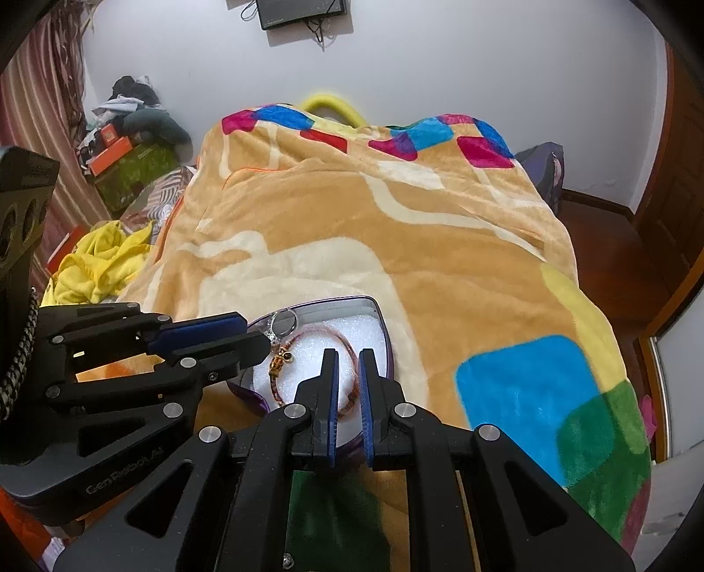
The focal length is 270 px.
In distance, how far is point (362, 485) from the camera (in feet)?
0.36

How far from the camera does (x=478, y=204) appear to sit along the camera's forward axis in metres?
0.39

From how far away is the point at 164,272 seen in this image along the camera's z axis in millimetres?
245

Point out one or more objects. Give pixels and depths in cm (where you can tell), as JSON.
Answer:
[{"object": "red braided bracelet", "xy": [321, 337]}, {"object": "purple heart-shaped tin", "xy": [382, 321], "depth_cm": 15.2}, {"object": "silver ring", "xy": [284, 320]}]

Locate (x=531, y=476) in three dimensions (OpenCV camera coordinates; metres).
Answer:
(0.047, 0.046, 0.043)

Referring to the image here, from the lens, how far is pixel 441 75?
905 mm

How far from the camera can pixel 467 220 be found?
0.25 metres

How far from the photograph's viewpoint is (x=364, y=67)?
3.112 feet

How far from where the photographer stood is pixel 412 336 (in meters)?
0.17

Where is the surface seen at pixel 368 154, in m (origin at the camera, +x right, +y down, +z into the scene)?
(0.055, -0.292, 0.528)

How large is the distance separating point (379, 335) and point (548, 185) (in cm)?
128.3

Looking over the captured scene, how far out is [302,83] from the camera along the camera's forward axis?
1.05 meters

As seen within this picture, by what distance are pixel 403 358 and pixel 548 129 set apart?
1563 millimetres

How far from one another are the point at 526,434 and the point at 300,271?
20.7cm

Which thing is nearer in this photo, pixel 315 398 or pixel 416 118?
pixel 315 398

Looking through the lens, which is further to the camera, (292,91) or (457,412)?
(292,91)

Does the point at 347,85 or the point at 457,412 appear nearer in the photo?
the point at 457,412

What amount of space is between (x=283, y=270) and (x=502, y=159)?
0.52 m
